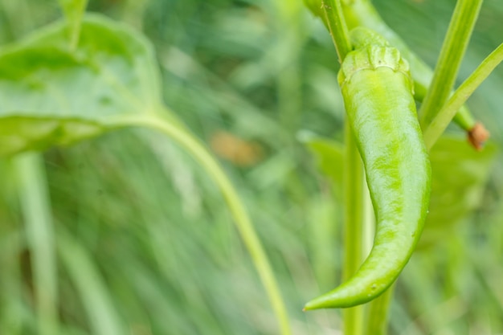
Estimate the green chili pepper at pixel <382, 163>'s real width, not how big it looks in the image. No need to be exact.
21 millimeters
